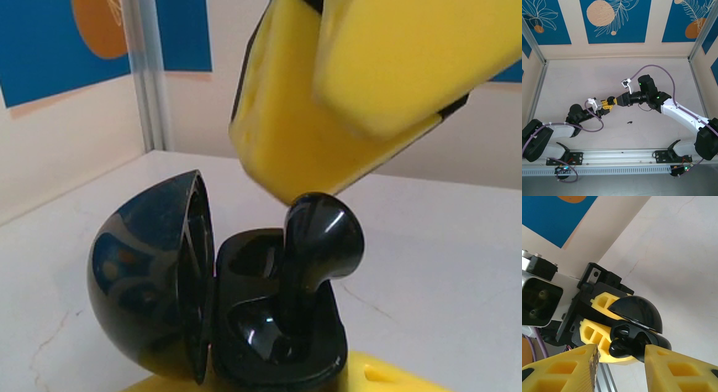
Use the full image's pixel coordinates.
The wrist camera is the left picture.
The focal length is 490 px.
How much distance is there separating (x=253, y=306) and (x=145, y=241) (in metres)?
0.021

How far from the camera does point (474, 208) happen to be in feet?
1.882

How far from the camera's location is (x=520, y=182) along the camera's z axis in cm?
66.5

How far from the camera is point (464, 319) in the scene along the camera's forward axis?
0.389 metres

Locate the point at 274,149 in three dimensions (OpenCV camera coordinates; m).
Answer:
(0.003, -0.010, 0.103)

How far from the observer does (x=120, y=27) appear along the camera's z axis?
0.803 meters

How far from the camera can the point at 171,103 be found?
2.862 feet

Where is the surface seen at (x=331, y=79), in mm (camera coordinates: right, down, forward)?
(11, -17, 73)

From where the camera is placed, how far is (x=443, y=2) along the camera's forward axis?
0.223 feet

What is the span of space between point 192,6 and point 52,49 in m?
0.230

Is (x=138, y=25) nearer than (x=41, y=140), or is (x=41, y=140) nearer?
(x=41, y=140)

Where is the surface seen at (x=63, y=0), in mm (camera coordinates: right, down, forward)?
(-280, -276, 695)

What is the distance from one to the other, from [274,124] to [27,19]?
2.171 ft

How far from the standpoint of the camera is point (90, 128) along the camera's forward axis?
76.9 centimetres

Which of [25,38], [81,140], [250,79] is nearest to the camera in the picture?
[250,79]

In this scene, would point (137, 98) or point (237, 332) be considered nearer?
point (237, 332)

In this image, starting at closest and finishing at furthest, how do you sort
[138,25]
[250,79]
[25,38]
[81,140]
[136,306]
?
[136,306] → [250,79] → [25,38] → [81,140] → [138,25]

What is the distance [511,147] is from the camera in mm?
654

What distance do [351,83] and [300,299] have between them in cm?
3.4

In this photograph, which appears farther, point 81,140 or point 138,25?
point 138,25

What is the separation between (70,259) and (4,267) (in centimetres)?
6.7

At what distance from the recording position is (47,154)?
699 millimetres

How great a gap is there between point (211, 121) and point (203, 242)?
0.779 metres
